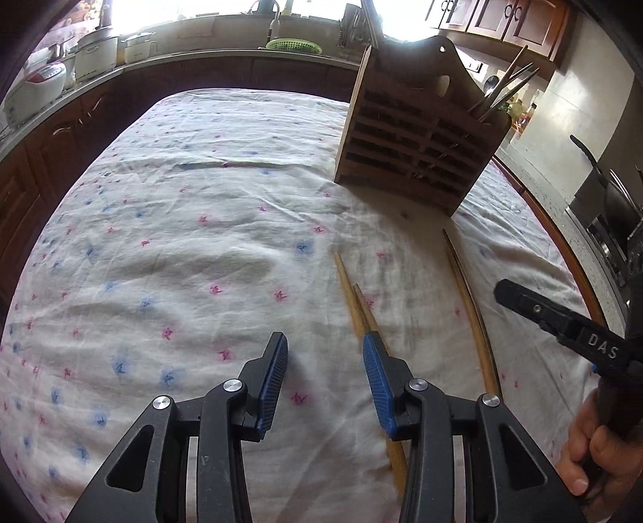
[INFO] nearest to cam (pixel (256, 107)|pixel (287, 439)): Pixel (287, 439).
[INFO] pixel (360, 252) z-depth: 17.9 centimeters.
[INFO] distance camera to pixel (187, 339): 11.4 centimeters.
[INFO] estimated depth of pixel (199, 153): 21.2 centimeters.
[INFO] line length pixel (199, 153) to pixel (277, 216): 13.1 centimeters.
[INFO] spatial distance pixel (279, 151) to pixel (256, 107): 16.8 centimeters.
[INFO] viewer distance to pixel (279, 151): 24.1 centimeters.
